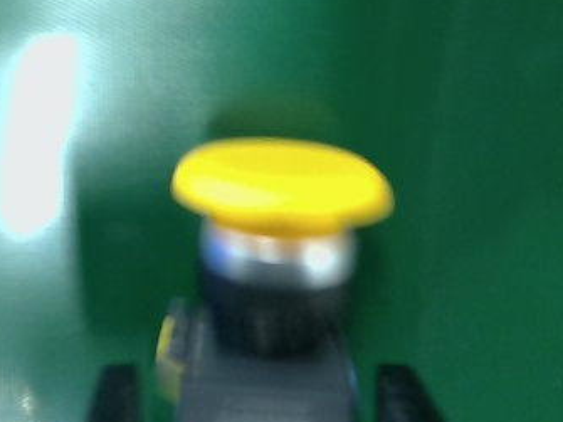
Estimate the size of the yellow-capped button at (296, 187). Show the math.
Physical size ~ 4.8 cm
Endpoints: (172, 187), (390, 187)
Size in the image = 390 - 172 = 218 px
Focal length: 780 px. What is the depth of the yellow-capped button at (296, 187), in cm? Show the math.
Depth = focal length * physical size / size in the image = 780 * 4.8 / 218 = 17.2 cm
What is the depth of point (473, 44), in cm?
16.7
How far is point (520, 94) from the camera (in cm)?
16.9
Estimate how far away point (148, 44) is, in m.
0.166
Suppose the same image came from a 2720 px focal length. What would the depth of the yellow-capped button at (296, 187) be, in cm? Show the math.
Depth = focal length * physical size / size in the image = 2720 * 4.8 / 218 = 59.9 cm
